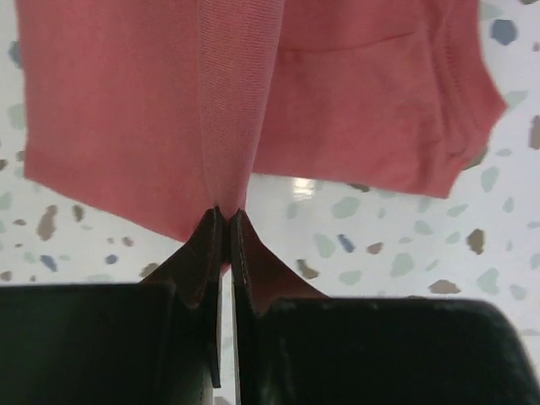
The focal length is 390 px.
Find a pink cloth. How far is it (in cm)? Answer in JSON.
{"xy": [148, 82], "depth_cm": 22.1}
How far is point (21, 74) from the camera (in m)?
0.24
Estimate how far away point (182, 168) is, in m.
0.23
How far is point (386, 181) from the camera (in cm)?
23.7
